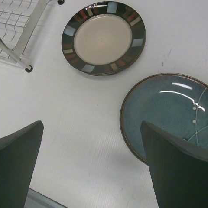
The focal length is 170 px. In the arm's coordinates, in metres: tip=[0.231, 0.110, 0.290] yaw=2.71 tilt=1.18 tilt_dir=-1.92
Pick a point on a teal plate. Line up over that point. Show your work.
Teal plate: pixel (174, 114)
Spot straight below the gripper: (116, 145)
Gap right in the image ≈ 0.136 m
Gap up in the image ≈ 0.065 m
Image right, in the arm's axes = (cos(yaw), sin(yaw)) = (cos(2.71), sin(2.71)) = (-0.908, 0.418)
Image up, in the arm's axes = (-sin(yaw), cos(yaw)) = (-0.418, -0.908)
Move = gap right * image right + gap up * image up = 0.136 * (-0.908, 0.418) + 0.065 * (-0.418, -0.908) = (-0.151, -0.002) m
New position = tip + move = (0.231, 0.110) + (-0.151, -0.002) = (0.080, 0.108) m
Distance to move = sqrt((-0.151)^2 + (-0.002)^2) = 0.151 m
Lined up already (within 0.02 m)? 0.151 >= 0.02, so no
